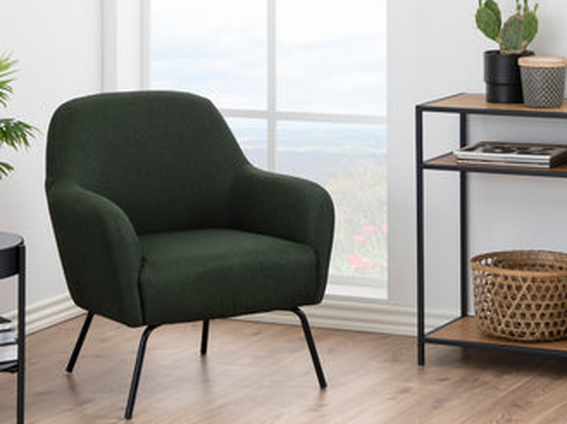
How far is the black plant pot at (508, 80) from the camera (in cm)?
446.1
